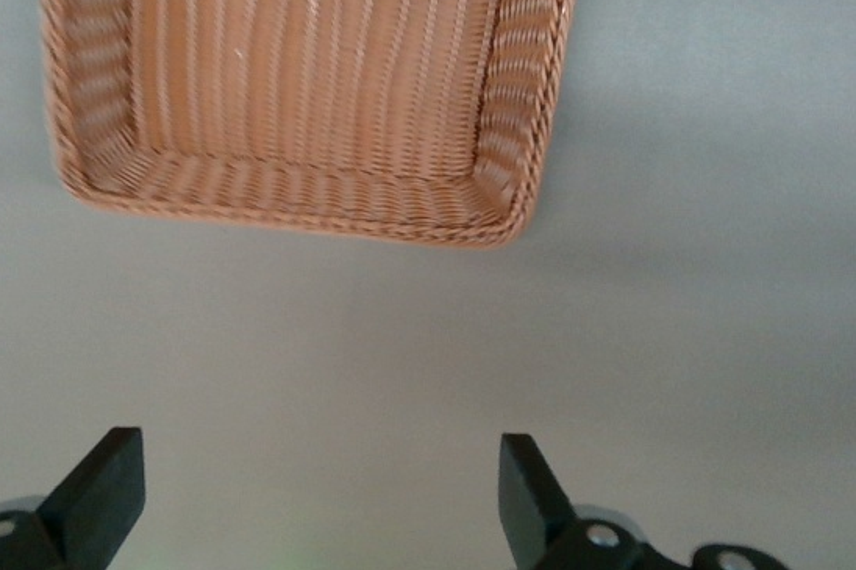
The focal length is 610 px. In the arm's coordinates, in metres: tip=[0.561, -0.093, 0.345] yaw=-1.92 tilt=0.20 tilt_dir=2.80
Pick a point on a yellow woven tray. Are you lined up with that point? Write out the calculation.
Yellow woven tray: at (296, 41)
Where the gripper would land: (345, 201)
Error right in the picture: about -0.035 m
Error up in the picture: about 0.118 m
Picture right, in the arm's axes = (cos(yaw), sin(yaw)) = (cos(-1.92), sin(-1.92)) = (-0.342, -0.940)
Picture up, in the arm's axes = (-sin(yaw), cos(yaw)) = (0.940, -0.342)
Move = error right * picture right + error up * picture up = -0.035 * (-0.342, -0.940) + 0.118 * (0.940, -0.342) = (0.123, -0.007) m
New position = tip + move = (0.561, -0.093) + (0.123, -0.007) = (0.684, -0.100) m
Length of the move = sqrt(0.123^2 + (-0.007)^2) = 0.123 m
Lined up (within 0.02 m)? 0.123 >= 0.02, so no
